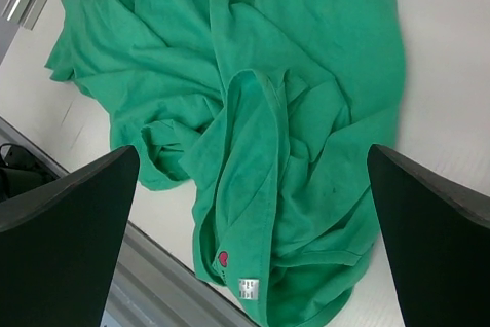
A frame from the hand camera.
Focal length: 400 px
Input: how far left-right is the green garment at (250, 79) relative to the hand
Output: 0.3 cm left to line up with the green garment.
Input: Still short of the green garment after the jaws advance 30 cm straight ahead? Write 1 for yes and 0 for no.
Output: 0
